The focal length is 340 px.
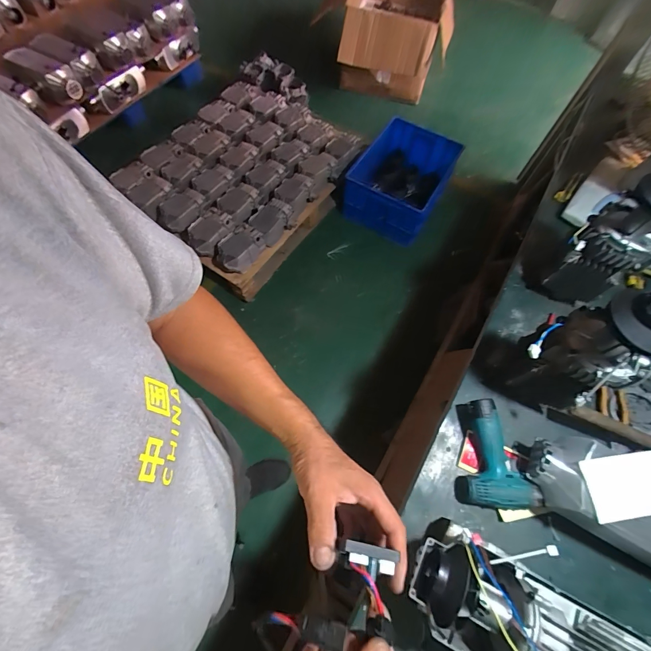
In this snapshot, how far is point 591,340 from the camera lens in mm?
571

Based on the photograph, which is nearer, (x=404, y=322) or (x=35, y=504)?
(x=35, y=504)

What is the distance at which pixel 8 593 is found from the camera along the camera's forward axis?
5.16 inches

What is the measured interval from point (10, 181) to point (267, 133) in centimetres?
193.7

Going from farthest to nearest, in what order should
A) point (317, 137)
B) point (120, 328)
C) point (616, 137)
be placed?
point (317, 137) → point (616, 137) → point (120, 328)

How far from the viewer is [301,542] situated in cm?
128.4

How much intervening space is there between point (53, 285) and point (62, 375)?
0.052 metres

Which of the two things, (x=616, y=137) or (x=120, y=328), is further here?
(x=616, y=137)

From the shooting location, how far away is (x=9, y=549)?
0.132m

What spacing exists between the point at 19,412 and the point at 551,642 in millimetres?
636

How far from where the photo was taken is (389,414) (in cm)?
135.7

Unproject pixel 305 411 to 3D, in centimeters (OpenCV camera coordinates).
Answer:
(-2.3, 9.7, 38.3)

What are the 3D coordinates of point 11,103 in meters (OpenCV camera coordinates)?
(-0.171, -0.121, 0.184)

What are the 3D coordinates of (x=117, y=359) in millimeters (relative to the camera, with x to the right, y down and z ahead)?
(-134, 21, 217)

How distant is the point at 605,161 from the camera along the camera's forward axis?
0.998 meters

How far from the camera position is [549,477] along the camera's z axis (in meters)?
0.617

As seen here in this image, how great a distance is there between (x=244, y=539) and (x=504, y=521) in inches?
40.26

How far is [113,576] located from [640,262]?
0.946 metres

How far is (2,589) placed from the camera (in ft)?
0.426

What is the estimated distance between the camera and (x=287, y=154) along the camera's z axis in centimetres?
171.0

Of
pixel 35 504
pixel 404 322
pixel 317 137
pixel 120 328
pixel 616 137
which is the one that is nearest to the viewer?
pixel 35 504

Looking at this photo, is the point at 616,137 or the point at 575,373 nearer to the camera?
the point at 575,373

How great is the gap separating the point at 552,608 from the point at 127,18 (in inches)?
113.33
